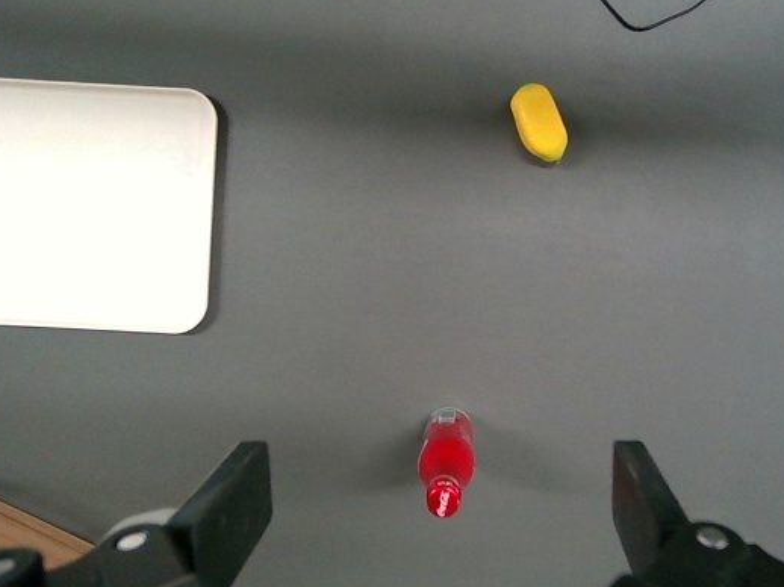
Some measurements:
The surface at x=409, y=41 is 0.0 cm above the table.
